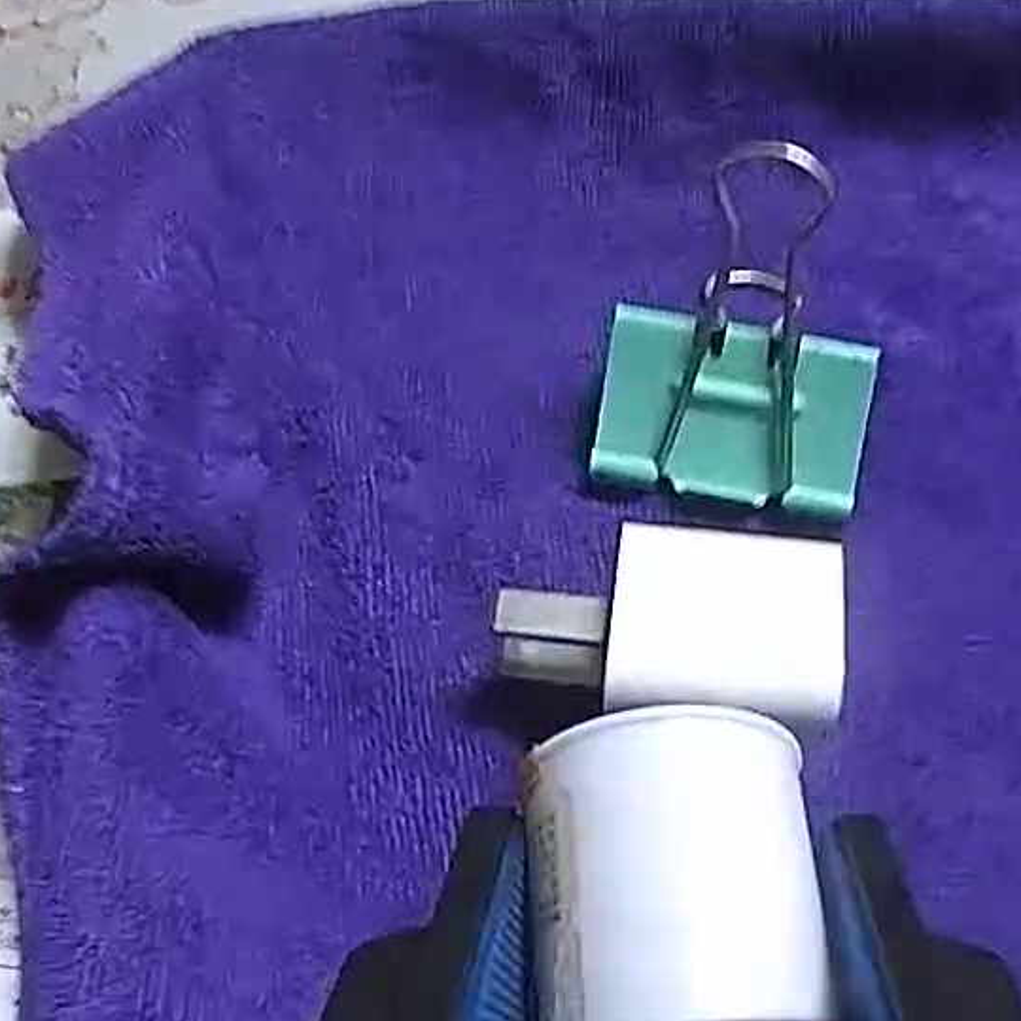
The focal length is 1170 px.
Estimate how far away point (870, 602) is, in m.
0.175
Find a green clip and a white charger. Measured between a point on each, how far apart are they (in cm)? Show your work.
Green clip: pixel (734, 422), depth: about 17.7 cm
White charger: pixel (730, 630), depth: about 13.9 cm
Difference across the image: about 2.9 cm
Depth difference = 17.7 - 13.9 = 3.8 cm
Distance = sqrt(difference across the image^2 + depth difference^2) = sqrt(2.9^2 + 3.8^2) = 4.8 cm
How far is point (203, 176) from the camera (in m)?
0.178
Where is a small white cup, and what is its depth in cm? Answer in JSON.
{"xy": [677, 885], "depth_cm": 10.1}
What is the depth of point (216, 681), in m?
0.145
